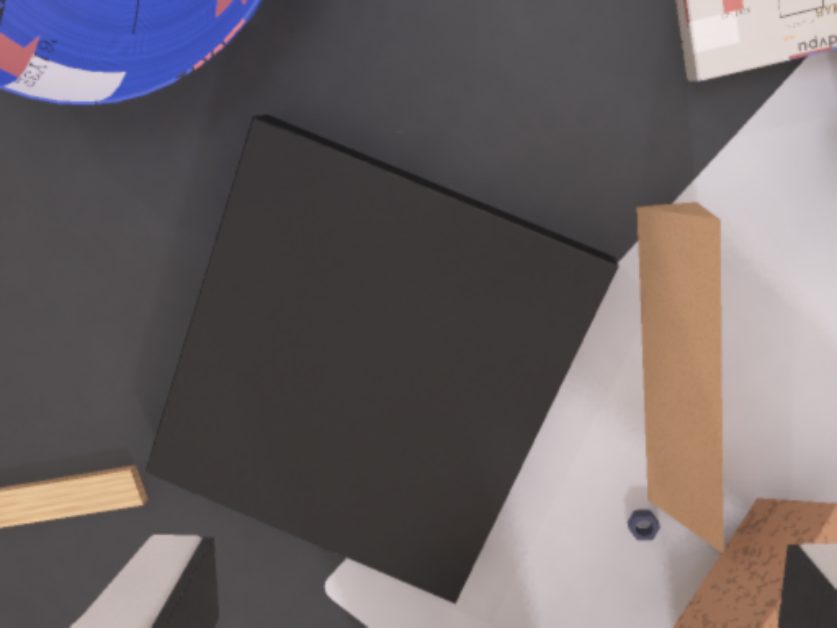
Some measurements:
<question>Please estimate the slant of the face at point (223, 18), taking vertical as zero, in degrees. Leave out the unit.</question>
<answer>39</answer>
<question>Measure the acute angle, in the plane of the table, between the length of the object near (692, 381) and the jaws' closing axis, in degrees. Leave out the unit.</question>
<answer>84</answer>
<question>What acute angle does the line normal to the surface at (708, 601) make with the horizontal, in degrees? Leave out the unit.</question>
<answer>0</answer>
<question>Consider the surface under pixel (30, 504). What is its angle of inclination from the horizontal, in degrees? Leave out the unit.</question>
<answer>0</answer>
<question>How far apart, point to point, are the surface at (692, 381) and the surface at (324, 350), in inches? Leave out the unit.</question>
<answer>6</answer>
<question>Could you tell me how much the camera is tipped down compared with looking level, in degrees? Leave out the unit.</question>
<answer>72</answer>
